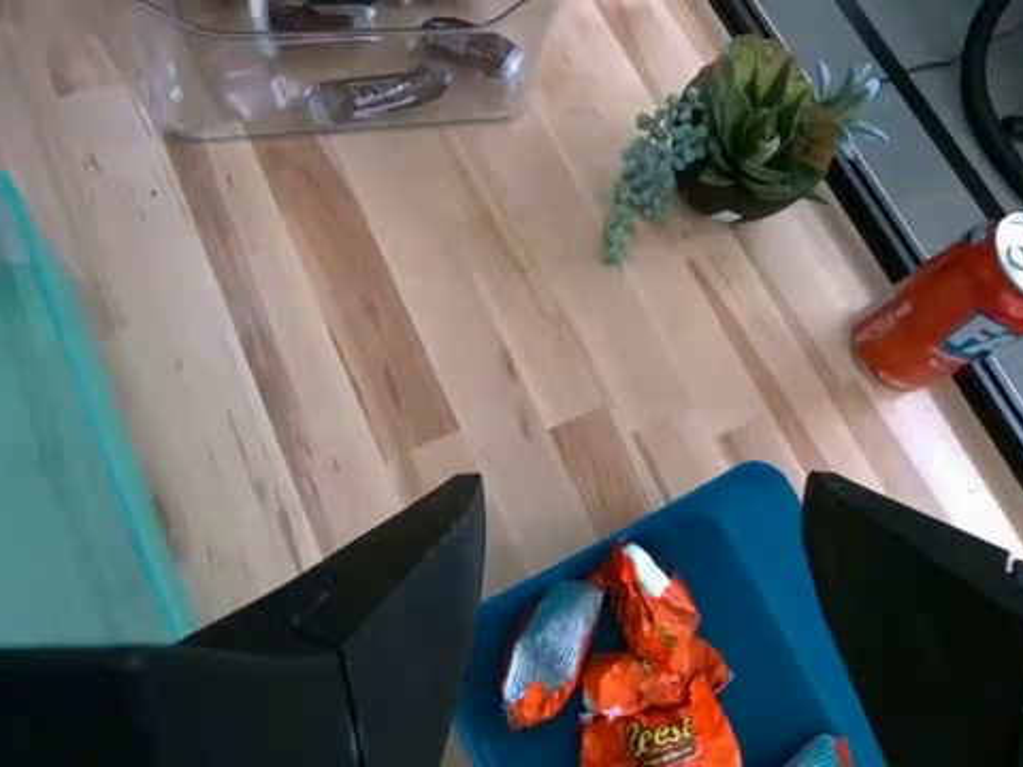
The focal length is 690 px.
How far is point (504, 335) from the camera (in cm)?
40.5
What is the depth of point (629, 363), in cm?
41.8
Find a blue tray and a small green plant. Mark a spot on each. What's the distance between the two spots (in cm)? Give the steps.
Blue tray: pixel (725, 533), depth ≈ 39.2 cm
Small green plant: pixel (749, 131), depth ≈ 37.9 cm
Offset in the image plane ≈ 22.4 cm
Depth offset = 39.2 − 37.9 = 1.3 cm
Distance = √(offset in the image plane² + depth offset²) = √(22.4² + 1.3²) = 22.4 cm
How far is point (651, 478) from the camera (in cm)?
39.5
